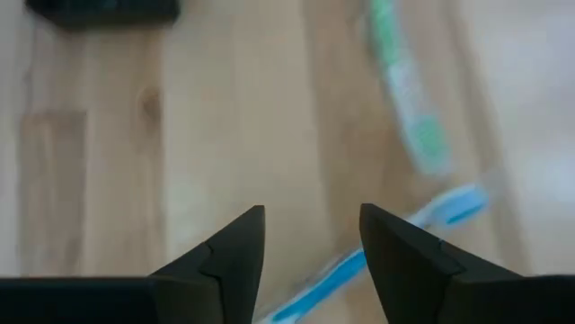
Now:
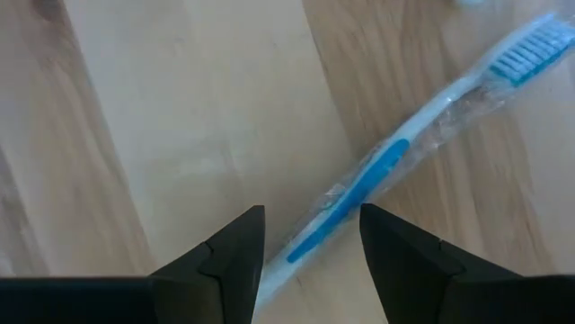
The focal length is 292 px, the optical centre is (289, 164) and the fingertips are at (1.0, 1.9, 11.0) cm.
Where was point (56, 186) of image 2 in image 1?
[114, 234]
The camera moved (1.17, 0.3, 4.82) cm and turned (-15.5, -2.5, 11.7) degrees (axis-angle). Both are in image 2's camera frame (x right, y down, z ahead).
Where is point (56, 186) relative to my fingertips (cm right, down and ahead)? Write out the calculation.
Same point in image 1: (114, 234)
Lens distortion: small
Without the rotation = (114, 234) rotated by (15.5, 2.5, -11.7) degrees = (146, 184)
Parallax in x = 146 - 56 = 90 px
Pixels from centre = 146 - 289 = -143 px
Depth = (focal length * move right - pixels from centre * move ahead) / parallax = (292 * 1.17 - (-143) * 4.82) / 90 = (341.64 - (-689.26)) / 90 = 1030.9 / 90 = 11.5 cm
Right of the camera = (x - centre x) * depth / focal length = (56 - 289) * 11.5 / 292 = -9.2 cm
Down from the camera = (y - centre y) * depth / focal length = (186 - 164) * 11.5 / 292 = 0.9 cm
From the fingertips = (right, down, depth) - fingertips = (-9.2, 0.9, 11.5) - (1.0, 1.9, 11.0) = (-10.2, -1.0, 0.5) cm
Would the fingertips close on that exact spot? no
